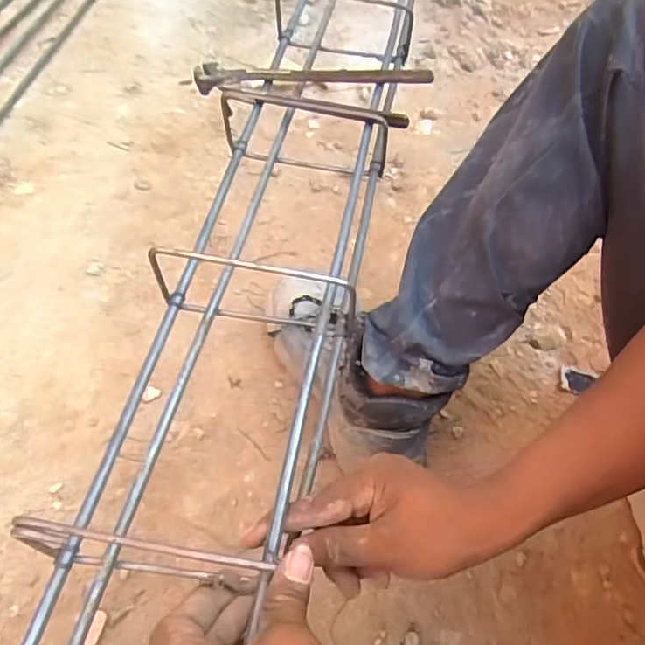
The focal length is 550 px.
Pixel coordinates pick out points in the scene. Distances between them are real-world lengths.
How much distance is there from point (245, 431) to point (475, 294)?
0.30m

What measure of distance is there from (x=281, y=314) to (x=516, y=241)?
0.931ft

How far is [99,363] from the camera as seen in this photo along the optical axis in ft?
2.15

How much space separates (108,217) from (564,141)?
61.4cm

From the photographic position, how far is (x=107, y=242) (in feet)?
2.50

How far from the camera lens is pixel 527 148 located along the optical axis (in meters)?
0.39

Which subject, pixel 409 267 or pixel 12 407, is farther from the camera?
pixel 12 407

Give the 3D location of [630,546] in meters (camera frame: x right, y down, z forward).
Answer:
(0.307, 0.223, 0.501)

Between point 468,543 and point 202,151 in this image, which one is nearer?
point 468,543

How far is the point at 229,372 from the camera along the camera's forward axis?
2.114ft

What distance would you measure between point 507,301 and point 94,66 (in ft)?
2.84

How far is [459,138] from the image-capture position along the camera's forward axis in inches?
34.53

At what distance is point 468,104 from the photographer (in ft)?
3.05

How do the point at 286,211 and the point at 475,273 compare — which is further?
the point at 286,211

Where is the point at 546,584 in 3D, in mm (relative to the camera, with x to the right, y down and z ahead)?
(222, 257, 504)

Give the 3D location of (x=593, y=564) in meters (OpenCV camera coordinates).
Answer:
(0.270, 0.240, 0.504)

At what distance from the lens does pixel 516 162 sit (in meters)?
0.39

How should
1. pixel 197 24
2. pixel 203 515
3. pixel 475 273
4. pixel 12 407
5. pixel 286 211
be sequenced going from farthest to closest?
pixel 197 24 → pixel 286 211 → pixel 12 407 → pixel 203 515 → pixel 475 273

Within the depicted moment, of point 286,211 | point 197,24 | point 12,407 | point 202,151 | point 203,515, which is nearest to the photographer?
point 203,515

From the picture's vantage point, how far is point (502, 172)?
402 mm

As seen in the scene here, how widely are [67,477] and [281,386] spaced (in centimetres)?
23.1

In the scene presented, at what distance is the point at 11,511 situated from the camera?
569mm

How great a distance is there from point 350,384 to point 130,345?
11.81 inches
